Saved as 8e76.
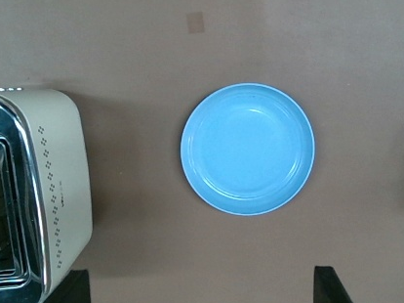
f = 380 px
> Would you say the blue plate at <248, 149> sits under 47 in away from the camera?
yep
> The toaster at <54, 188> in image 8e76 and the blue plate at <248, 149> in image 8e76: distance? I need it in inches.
roughly 10.8 in
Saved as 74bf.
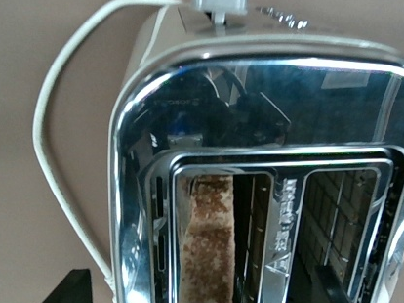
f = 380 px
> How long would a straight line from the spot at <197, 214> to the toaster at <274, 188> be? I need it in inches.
roughly 1.5 in
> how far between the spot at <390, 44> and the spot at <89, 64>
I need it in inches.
roughly 10.6 in
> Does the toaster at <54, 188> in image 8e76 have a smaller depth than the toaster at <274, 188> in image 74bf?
nope
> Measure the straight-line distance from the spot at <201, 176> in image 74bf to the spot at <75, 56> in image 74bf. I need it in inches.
roughly 7.8 in
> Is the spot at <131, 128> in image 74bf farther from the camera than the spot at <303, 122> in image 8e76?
nope
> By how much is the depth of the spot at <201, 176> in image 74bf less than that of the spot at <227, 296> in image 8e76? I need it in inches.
18.0 in
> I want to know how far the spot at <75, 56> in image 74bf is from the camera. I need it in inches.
roughly 12.2 in
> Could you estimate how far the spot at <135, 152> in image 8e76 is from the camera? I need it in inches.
roughly 22.9 in
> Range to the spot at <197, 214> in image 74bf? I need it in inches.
roughly 6.3 in
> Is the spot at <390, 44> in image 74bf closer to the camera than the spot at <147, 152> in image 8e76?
yep
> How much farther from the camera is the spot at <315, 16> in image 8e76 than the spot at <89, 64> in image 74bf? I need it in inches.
8.9 in
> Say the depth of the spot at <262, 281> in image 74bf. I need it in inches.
roughly 7.7 in
